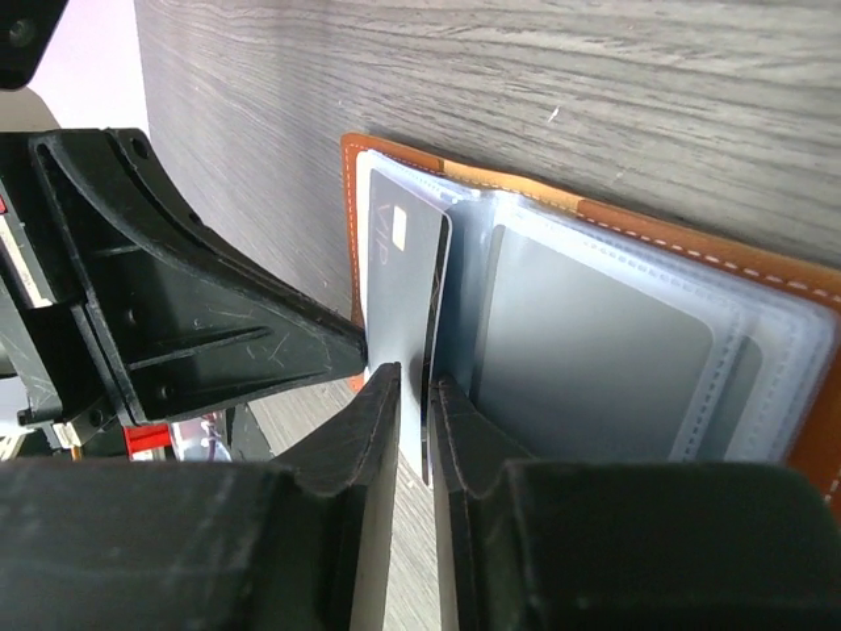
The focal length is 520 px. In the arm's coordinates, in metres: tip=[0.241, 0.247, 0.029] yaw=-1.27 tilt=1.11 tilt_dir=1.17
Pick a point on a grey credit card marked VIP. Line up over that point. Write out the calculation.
Grey credit card marked VIP: pixel (408, 257)
Going straight down, the gripper lands at: (417, 376)
Error right in the image ~ -0.004 m
Error up in the image ~ 0.034 m
Image right, in the arm's axes = (cos(yaw), sin(yaw)) = (cos(-1.27), sin(-1.27)) = (0.296, -0.955)
Image up, in the arm's axes = (-sin(yaw), cos(yaw)) = (0.955, 0.296)
Move = error right * image right + error up * image up = -0.004 * (0.296, -0.955) + 0.034 * (0.955, 0.296) = (0.031, 0.014) m
Target = tip + move = (0.241, 0.247) + (0.031, 0.014) = (0.272, 0.261) m
Distance to move = sqrt(0.031**2 + 0.014**2) = 0.034 m
Already lined up (within 0.02 m)? 0.034 >= 0.02, so no
